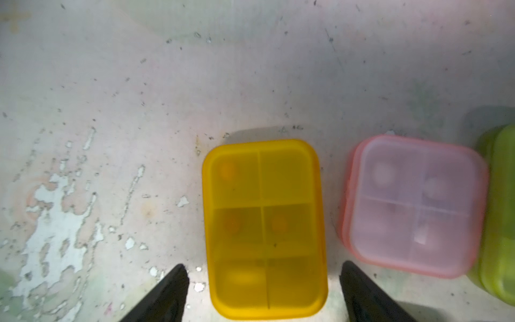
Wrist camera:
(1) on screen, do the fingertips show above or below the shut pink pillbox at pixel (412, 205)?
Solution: below
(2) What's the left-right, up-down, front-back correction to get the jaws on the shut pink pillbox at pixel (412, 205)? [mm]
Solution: right: 85 millimeters, then up: 24 millimeters, then forward: 20 millimeters
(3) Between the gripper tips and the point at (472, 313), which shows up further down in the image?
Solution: the point at (472, 313)
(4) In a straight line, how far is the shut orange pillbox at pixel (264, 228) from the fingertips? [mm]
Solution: 20 millimeters
